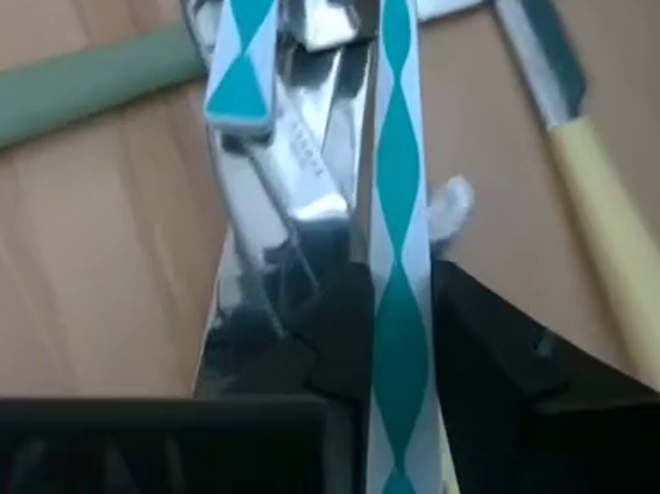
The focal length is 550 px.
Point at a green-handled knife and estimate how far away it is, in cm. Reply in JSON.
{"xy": [17, 101], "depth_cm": 13.3}
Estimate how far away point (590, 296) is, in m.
0.14
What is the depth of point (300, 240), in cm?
13.0
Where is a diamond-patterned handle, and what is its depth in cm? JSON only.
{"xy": [395, 305], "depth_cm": 9.3}
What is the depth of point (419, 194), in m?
0.10
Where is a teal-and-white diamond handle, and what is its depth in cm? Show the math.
Location: (248, 17)
Edges: (223, 5), (278, 8)
Span in pixels = √((278 - 223)² + (8 - 5)²) = 55 px
Physical span ≈ 1.2 cm
Distance from the camera = focal length × physical span / span in pixels = 550 × 1.2 / 55 = 12.0 cm
